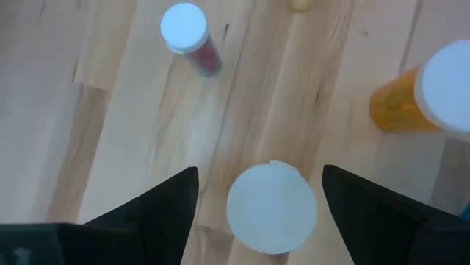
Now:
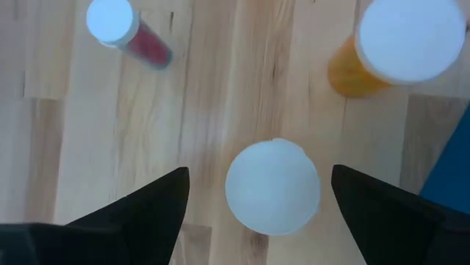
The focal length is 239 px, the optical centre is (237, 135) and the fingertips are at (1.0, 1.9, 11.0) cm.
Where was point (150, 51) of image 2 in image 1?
[207, 59]
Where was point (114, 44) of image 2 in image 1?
[181, 50]
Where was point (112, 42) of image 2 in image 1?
[181, 49]
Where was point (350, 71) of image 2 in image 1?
[391, 108]
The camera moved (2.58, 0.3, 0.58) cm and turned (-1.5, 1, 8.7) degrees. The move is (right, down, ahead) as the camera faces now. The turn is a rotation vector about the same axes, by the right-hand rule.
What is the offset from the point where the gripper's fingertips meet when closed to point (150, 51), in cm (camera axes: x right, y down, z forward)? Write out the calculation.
Match in image 1: (207, 59)
Lens distortion: small
With the camera's turn undone = (207, 59) rotated by (1.5, -1, -8.7) degrees = (191, 58)
Shift in x = 191 - 150 = 41 px
Pixels from centre = 191 - 237 = -46 px
Depth = (focal length × move right - pixels from centre × move ahead) / shift = (239 × 2.58 - (-46) × 0.58) / 41 = (616.62 - (-26.68)) / 41 = 643.3 / 41 = 15.7 cm
Right of the camera = (x - centre x) × depth / focal length = (150 - 237) × 15.7 / 239 = -5.7 cm
Down from the camera = (y - centre y) × depth / focal length = (51 - 135) × 15.7 / 239 = -5.5 cm
From the fingertips = (right, down, depth) - fingertips = (-5.7, -5.5, 15.7) - (1.0, 1.9, 11.0) = (-6.7, -7.4, 4.7) cm
Is that point where the fingertips would close? no
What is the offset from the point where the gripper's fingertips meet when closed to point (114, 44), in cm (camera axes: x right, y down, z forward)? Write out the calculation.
Match in image 1: (181, 50)
Lens distortion: small
With the camera's turn undone = (181, 50) rotated by (1.5, -1, -8.7) degrees = (163, 52)
Shift in x = 163 - 114 = 49 px
Pixels from centre = 163 - 237 = -74 px
Depth = (focal length × move right - pixels from centre × move ahead) / shift = (239 × 2.58 - (-74) × 0.58) / 49 = (616.62 - (-42.92)) / 49 = 659.54 / 49 = 13.5 cm
Right of the camera = (x - centre x) × depth / focal length = (114 - 237) × 13.5 / 239 = -6.9 cm
Down from the camera = (y - centre y) × depth / focal length = (44 - 135) × 13.5 / 239 = -5.1 cm
From the fingertips = (right, down, depth) - fingertips = (-6.9, -5.1, 13.5) - (1.0, 1.9, 11.0) = (-7.9, -7.0, 2.5) cm
Is that point where the fingertips would close? no
